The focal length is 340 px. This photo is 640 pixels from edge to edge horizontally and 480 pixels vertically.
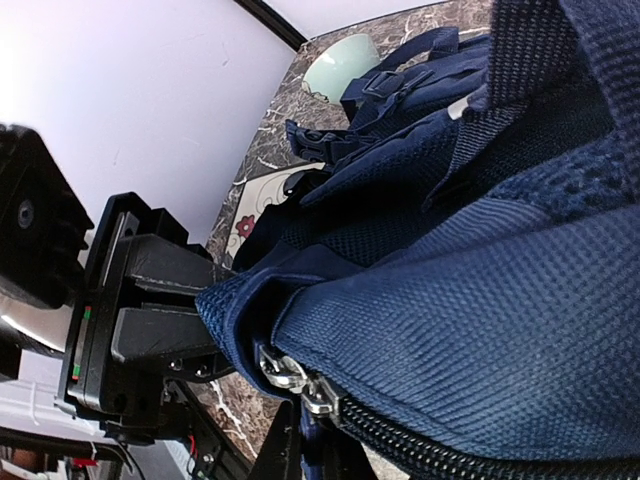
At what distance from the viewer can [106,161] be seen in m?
0.51

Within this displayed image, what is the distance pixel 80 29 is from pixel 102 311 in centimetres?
59.0

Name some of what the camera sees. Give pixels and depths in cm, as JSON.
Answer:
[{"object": "pale green bowl", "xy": [340, 65], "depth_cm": 38.3}]

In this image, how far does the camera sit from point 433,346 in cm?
4.4

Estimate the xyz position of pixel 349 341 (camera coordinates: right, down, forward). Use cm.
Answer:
(0.7, 1.9, 6.2)

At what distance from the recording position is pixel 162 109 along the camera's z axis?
1.820ft

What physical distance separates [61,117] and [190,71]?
0.26 metres

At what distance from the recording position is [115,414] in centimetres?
9.9

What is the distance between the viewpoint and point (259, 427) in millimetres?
371

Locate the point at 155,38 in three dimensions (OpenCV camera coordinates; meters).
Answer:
(-0.287, -0.373, 0.512)

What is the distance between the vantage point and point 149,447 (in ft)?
1.71

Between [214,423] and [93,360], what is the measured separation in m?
0.40

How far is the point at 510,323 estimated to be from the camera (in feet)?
0.12

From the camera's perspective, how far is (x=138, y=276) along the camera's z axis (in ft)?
0.38

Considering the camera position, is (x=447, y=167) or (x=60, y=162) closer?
(x=447, y=167)

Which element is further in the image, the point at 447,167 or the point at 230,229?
the point at 230,229

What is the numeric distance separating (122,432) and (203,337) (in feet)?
1.26
